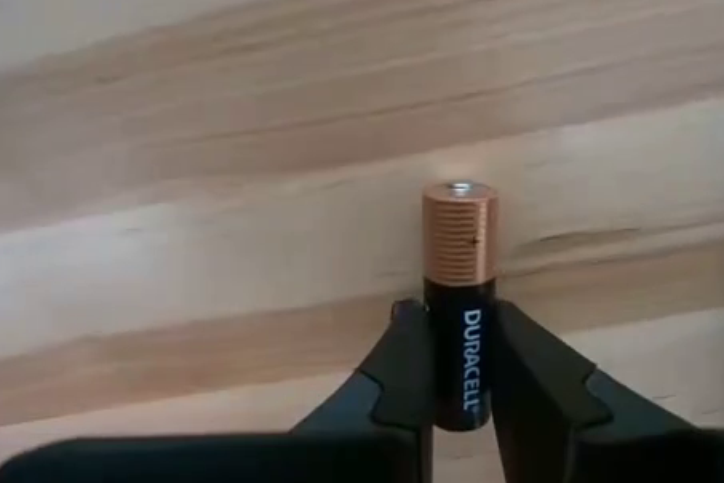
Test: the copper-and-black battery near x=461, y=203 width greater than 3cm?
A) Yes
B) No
B) No
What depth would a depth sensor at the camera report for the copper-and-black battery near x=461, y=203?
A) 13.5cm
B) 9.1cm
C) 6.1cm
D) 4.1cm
B) 9.1cm
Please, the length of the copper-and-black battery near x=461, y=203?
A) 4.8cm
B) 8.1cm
A) 4.8cm
